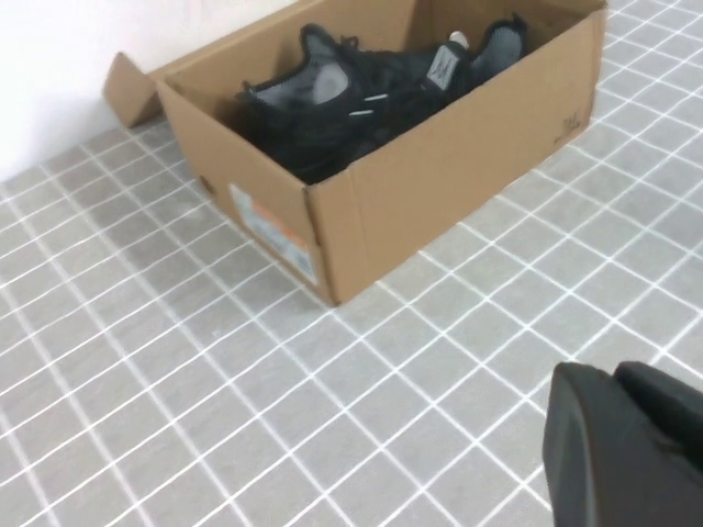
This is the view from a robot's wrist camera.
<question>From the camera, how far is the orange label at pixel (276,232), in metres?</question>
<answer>0.525 metres</answer>
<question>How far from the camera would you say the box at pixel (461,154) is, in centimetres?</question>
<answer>51.2 centimetres</answer>
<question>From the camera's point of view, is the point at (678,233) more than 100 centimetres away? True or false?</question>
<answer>false</answer>
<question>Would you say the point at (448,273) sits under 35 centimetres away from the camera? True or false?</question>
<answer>false</answer>
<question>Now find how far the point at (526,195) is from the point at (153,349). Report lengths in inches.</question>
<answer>13.4 inches</answer>
